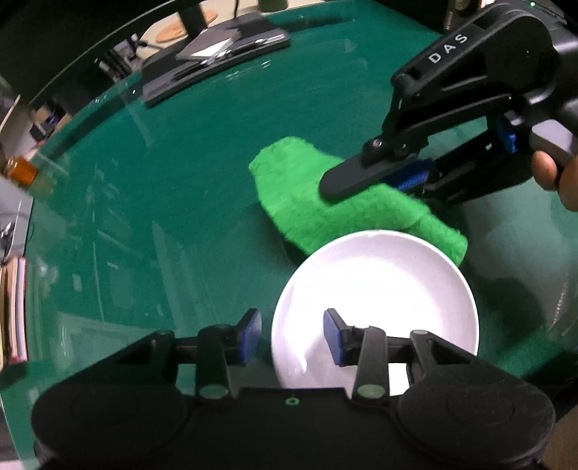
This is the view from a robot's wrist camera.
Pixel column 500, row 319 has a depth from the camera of 167 millimetres.
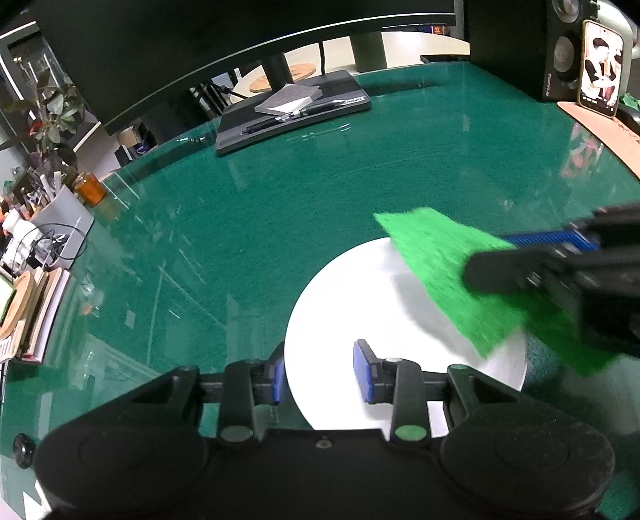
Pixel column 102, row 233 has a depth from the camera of 360 millimetres.
